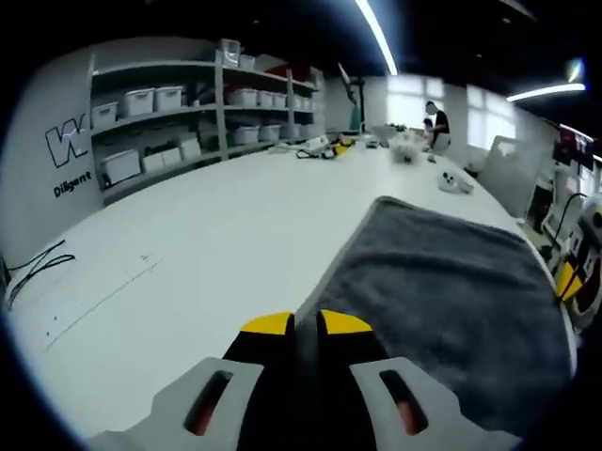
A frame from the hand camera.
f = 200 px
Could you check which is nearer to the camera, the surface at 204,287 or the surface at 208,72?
surface at 204,287
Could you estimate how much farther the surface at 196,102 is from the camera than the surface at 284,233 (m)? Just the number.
1.50
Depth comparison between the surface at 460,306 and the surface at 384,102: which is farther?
surface at 384,102
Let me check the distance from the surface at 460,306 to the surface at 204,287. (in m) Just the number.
0.25
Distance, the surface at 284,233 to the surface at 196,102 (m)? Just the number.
2.45
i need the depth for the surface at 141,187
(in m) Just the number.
1.70
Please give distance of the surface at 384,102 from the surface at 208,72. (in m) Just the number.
4.24
